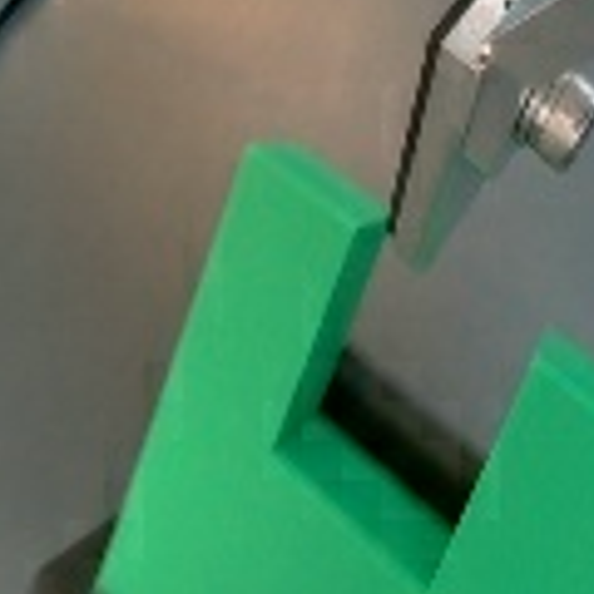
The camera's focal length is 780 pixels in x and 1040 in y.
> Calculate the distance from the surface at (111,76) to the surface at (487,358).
16.2 cm
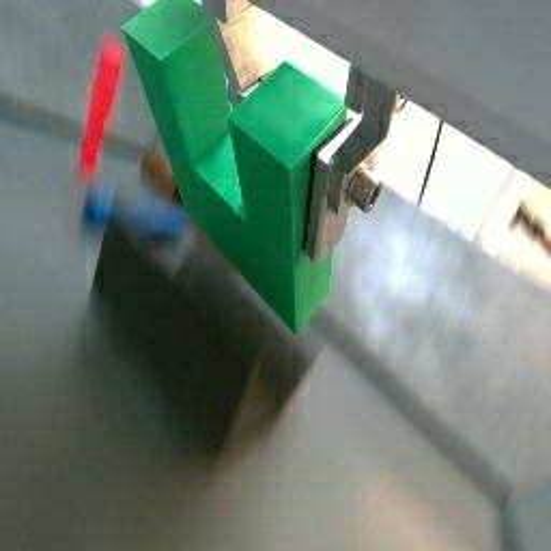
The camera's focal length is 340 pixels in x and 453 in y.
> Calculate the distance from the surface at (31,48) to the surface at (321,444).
45.2 cm
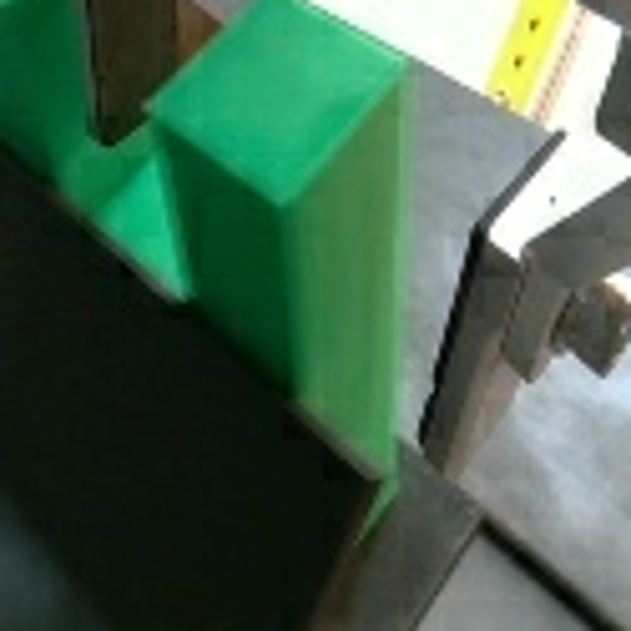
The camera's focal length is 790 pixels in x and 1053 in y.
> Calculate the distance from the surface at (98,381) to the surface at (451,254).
30.2 cm
